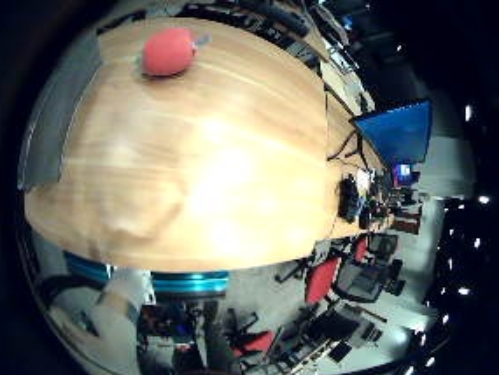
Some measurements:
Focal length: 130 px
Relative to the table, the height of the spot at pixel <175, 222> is 0.0 cm.
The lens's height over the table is 26.6 cm.
